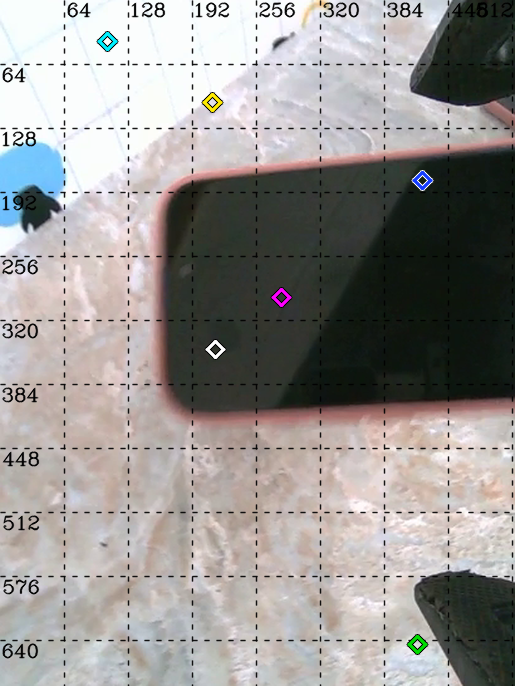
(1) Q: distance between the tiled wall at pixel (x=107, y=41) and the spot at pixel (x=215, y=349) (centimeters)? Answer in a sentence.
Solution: The direct distance between the tiled wall at pixel (x=107, y=41) and the spot at pixel (x=215, y=349) works out to 42.0 centimetres.
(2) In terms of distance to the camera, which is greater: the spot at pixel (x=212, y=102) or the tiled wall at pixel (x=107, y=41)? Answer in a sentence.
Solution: Between the spot at pixel (x=212, y=102) and the tiled wall at pixel (x=107, y=41), the more distant from the lens is the spot at pixel (x=212, y=102).
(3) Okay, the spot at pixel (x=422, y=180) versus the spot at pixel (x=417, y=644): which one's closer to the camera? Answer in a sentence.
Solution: The nearer to the camera, of the spot at pixel (x=422, y=180) and the spot at pixel (x=417, y=644), is the spot at pixel (x=422, y=180).
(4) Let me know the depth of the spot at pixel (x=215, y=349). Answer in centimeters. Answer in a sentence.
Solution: From the look of it, the spot at pixel (x=215, y=349) is 13.6 centimetres from the camera.
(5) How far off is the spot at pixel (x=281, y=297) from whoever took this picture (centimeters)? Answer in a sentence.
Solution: In camera coordinates, the spot at pixel (x=281, y=297) has a depth of 13.5 centimetres.
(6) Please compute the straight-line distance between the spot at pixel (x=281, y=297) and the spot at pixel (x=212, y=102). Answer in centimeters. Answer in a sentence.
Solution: Measured point to point, the spot at pixel (x=281, y=297) and the spot at pixel (x=212, y=102) are 46.0 centimetres apart.
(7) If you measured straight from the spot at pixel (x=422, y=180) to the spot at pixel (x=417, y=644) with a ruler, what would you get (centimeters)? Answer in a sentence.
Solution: The real-world distance between the spot at pixel (x=422, y=180) and the spot at pixel (x=417, y=644) is approximately 19.0 centimetres.
